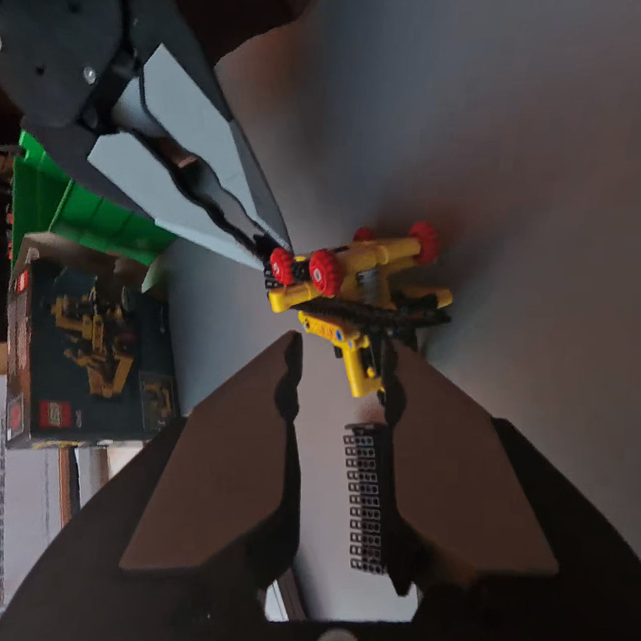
Prompt: How much farther from the viewer is the surface at (587, 128) than the surface at (572, 495) in cm?
Response: 9.5 centimetres

Prompt: What's the range from the camera to the surface at (522, 368) in cm?
Response: 16.3 centimetres

Prompt: Which is the more faraway one, the surface at (54, 373) or the surface at (588, 177)?
Response: the surface at (54, 373)

Prompt: Find the depth of the surface at (607, 332). Report lengths in cm.
Response: 14.4 centimetres

